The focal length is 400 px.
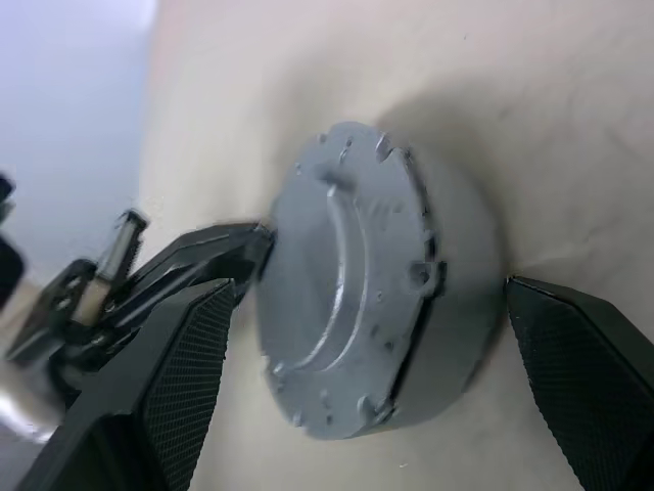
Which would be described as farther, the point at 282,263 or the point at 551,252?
the point at 282,263

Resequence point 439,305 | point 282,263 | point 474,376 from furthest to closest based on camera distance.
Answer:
point 282,263
point 474,376
point 439,305

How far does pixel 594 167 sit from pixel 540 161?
13 mm

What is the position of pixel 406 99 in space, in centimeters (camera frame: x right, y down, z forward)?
(3.1, -5.6, 15.0)

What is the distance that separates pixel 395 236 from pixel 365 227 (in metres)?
0.012

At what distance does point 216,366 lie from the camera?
0.089 m

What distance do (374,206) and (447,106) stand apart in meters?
0.053

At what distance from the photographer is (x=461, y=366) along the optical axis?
104 millimetres

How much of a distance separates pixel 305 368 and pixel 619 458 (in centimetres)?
7.9

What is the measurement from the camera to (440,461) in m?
0.119

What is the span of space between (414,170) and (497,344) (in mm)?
51

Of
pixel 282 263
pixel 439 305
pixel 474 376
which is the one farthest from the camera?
pixel 282 263

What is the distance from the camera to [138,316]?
0.153m

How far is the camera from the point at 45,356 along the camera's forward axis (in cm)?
15.6

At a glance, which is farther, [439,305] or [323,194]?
[323,194]

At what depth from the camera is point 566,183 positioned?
0.097m

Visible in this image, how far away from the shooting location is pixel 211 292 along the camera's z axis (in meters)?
0.090

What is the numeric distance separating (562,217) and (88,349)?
164mm

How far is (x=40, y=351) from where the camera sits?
15.4 cm

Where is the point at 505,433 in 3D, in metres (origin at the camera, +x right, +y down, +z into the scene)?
(0.046, 0.046, 0.102)

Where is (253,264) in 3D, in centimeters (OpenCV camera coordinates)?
(-2.5, 0.5, 15.1)

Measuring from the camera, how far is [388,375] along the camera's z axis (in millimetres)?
93
